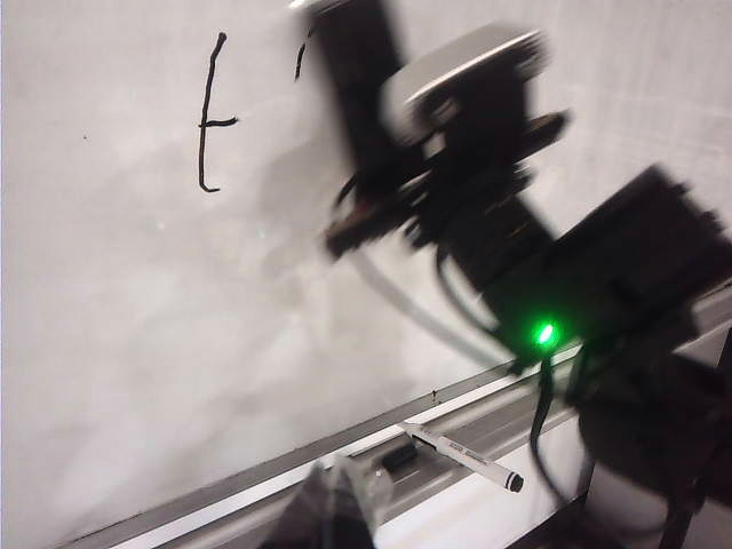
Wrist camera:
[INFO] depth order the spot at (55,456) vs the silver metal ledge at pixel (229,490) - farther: The silver metal ledge at pixel (229,490).
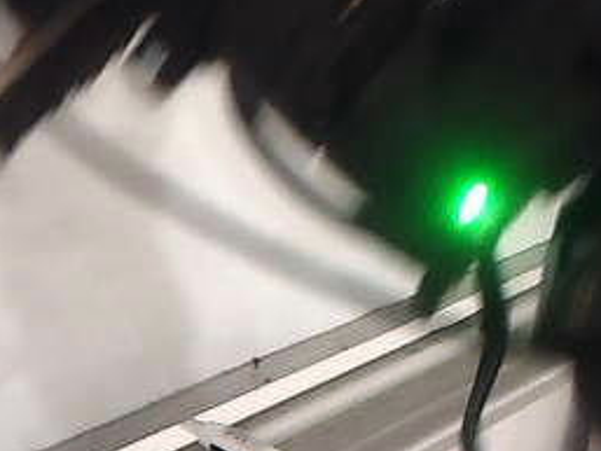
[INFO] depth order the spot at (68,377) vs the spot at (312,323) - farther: The spot at (312,323).
